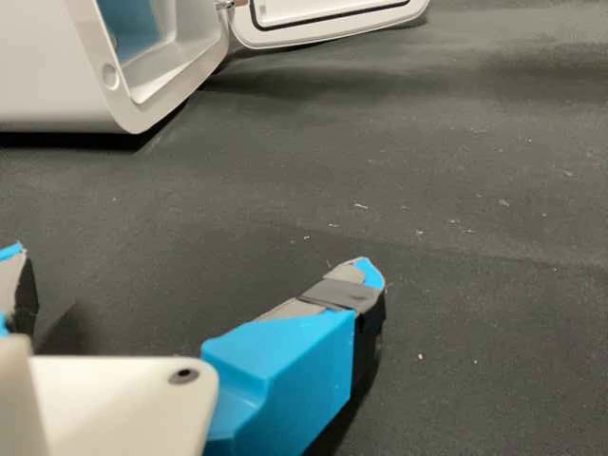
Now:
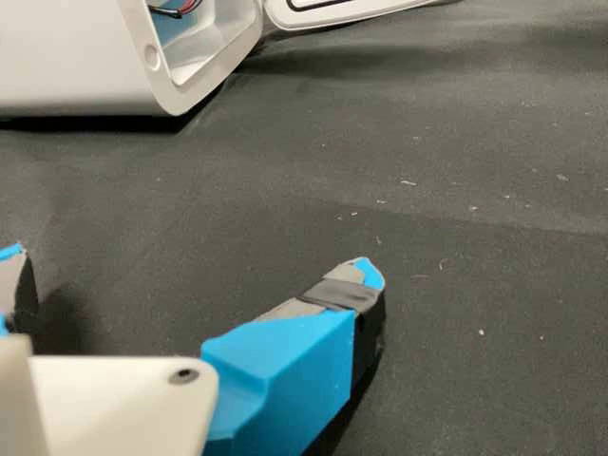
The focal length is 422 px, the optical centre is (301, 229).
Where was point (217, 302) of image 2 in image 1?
[166, 329]
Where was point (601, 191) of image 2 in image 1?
[539, 216]
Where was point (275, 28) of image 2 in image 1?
[241, 47]
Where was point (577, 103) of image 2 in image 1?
[520, 129]
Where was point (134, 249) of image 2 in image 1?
[84, 273]
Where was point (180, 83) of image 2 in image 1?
[141, 101]
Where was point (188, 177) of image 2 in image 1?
[144, 197]
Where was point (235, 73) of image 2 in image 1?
[197, 91]
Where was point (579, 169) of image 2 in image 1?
[518, 195]
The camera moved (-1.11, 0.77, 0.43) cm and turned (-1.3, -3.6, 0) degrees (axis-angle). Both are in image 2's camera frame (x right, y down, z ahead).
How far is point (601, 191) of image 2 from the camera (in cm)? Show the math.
In image 1: (539, 216)
Lens distortion: too large to triangulate
Depth: about 22.7 cm
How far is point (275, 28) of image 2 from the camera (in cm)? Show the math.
In image 1: (241, 47)
Lens distortion: small
Without the rotation = (241, 47) rotated by (1.3, 3.6, 0) degrees = (267, 37)
Shift in y = 37 - 28 = 9 px, too small to triangulate
Depth: about 55.4 cm
